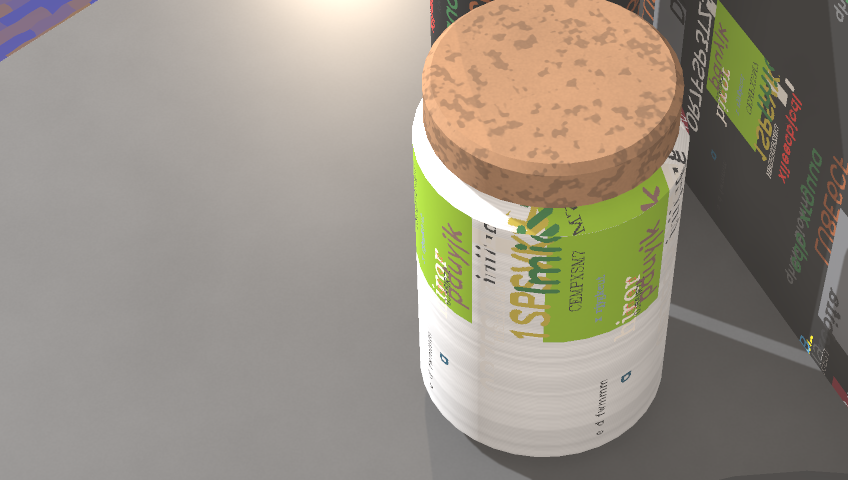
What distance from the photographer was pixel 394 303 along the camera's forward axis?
575mm

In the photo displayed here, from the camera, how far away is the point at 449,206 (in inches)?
18.56

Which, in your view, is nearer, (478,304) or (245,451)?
(478,304)

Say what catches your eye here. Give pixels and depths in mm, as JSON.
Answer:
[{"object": "jar", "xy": [547, 221], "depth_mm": 463}]

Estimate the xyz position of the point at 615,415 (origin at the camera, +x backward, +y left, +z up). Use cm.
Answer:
(-52.7, -5.1, -4.7)

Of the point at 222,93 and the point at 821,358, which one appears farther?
the point at 222,93

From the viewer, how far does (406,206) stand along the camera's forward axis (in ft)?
1.969

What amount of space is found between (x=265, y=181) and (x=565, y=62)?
0.161 meters

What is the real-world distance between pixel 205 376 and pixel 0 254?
8.0 centimetres

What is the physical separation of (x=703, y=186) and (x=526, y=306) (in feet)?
0.416

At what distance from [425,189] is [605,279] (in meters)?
0.049

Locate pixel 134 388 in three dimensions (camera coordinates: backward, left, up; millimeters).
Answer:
(-557, 82, -42)

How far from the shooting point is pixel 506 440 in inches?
20.83

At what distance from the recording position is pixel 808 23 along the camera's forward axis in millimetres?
496

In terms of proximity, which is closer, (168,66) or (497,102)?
(497,102)

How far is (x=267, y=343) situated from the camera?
56.7 cm

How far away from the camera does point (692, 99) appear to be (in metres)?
0.578

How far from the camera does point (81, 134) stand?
0.623m
